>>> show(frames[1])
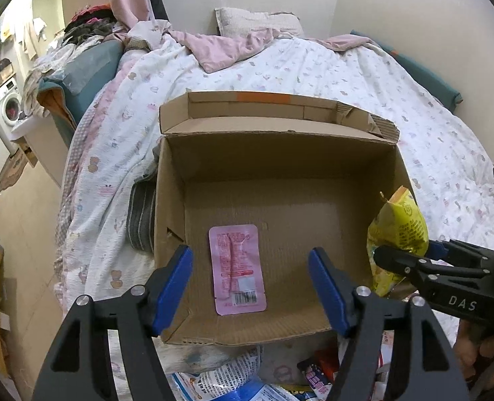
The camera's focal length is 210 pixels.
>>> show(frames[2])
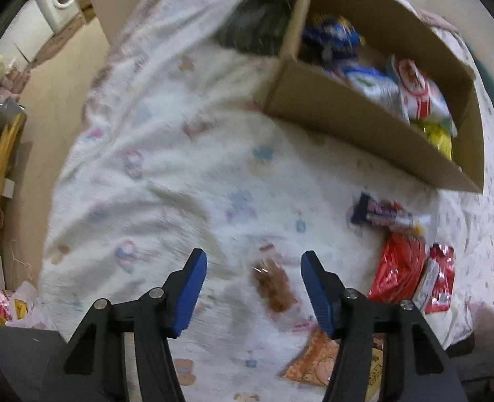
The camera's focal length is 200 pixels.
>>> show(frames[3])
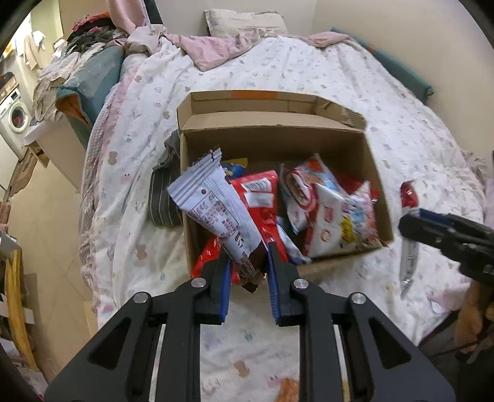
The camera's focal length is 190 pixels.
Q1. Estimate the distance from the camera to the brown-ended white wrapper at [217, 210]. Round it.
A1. 8 cm.

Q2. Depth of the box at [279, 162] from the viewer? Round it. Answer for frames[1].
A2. Approximately 24 cm.

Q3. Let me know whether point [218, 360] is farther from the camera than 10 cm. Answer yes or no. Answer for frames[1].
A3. Yes

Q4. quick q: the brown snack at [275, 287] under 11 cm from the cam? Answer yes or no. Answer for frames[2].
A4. No

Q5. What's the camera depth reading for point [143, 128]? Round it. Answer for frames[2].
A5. Somewhere near 16 cm.

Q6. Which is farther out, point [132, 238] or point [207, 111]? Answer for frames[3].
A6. Point [207, 111] is deeper.

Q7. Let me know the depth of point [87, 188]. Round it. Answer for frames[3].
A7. 31 cm or so.

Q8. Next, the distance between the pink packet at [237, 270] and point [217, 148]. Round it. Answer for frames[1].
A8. ~14 cm

